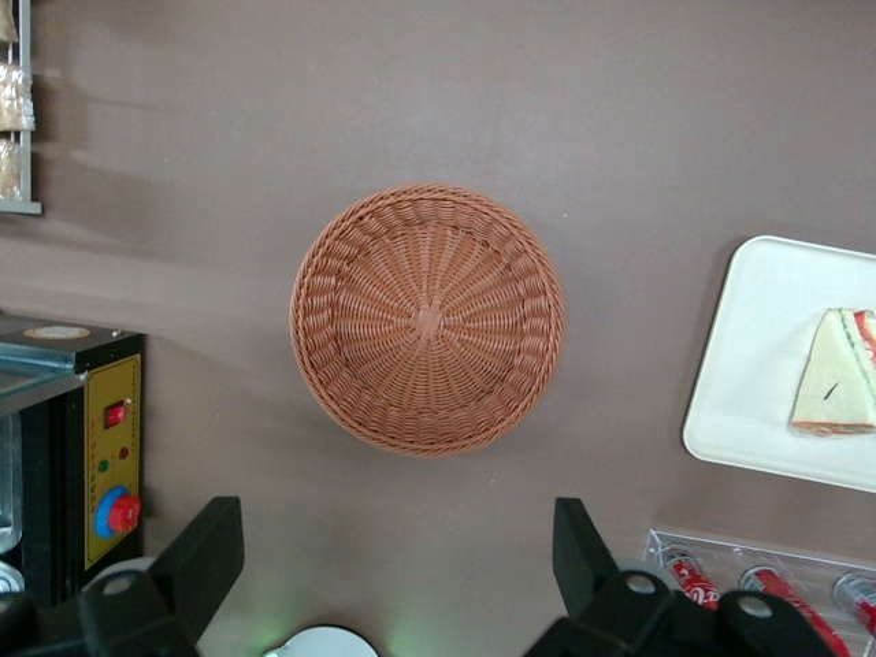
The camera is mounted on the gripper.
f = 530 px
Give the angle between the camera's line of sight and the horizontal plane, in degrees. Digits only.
79

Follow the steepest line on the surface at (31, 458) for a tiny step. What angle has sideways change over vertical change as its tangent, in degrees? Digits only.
87

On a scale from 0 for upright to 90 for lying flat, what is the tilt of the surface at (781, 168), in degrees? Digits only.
90

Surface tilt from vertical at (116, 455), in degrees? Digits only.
2

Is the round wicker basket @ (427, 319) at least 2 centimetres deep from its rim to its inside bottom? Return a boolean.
true

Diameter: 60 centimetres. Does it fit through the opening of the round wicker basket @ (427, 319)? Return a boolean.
false

